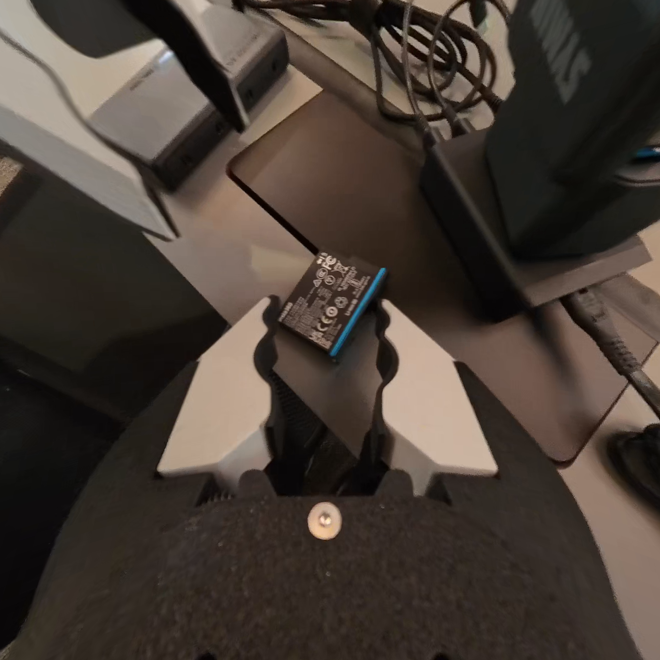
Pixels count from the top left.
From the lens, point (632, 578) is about 12.3cm away.
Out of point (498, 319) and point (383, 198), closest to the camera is point (498, 319).
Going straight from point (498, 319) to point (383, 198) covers 9.9cm.
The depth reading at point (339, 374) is 14.6cm.
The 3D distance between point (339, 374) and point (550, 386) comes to 11.0cm.
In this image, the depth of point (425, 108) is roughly 19.1cm.
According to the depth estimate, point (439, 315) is 15.4cm from the camera.
